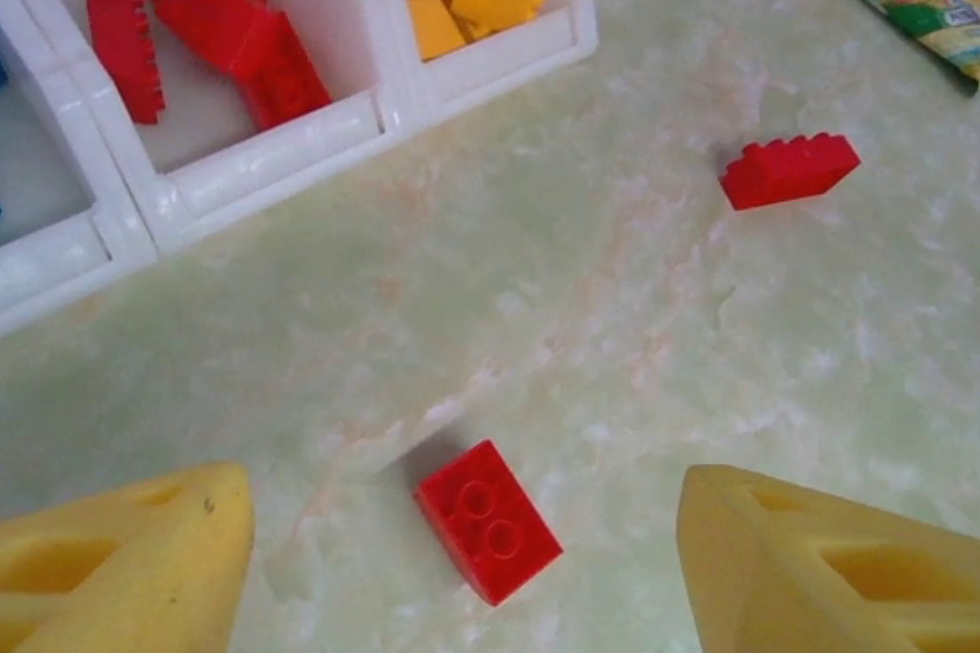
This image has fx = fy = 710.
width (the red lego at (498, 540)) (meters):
0.034
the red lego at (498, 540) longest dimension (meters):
0.048
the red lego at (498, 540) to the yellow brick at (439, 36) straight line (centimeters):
22.7
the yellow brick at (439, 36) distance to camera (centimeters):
34.5
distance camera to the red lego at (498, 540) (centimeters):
25.1
